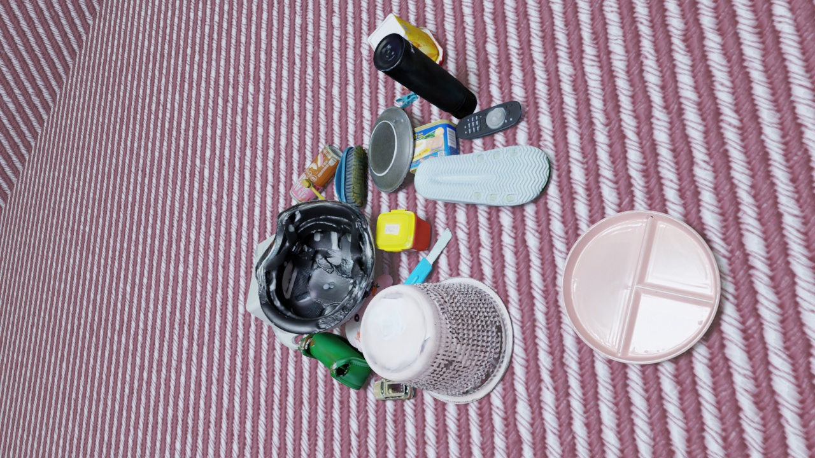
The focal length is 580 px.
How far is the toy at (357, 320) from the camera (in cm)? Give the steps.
Edges: (386, 273), (353, 346)
Actual span ~ 15.9 cm
Span in the image = sqrt((386 - 353)**2 + (346 - 273)**2) = 80 px
Depth = focal length * actual span / span in the image = 580 * 15.9 / 80 = 115.3 cm
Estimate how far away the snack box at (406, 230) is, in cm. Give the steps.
Edges: (375, 230), (430, 230)
Actual span ~ 10.7 cm
Span in the image = 430 - 375 = 55 px
Depth = focal length * actual span / span in the image = 580 * 10.7 / 55 = 112.8 cm
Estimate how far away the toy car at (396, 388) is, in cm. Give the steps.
Edges: (373, 389), (415, 389)
Actual span ~ 7.9 cm
Span in the image = 415 - 373 = 42 px
Depth = focal length * actual span / span in the image = 580 * 7.9 / 42 = 109.1 cm
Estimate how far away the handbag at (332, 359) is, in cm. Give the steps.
Edges: (305, 336), (365, 382)
Actual span ~ 14.8 cm
Span in the image = sqrt((365 - 305)**2 + (382 - 336)**2) = 76 px
Depth = focal length * actual span / span in the image = 580 * 14.8 / 76 = 112.9 cm
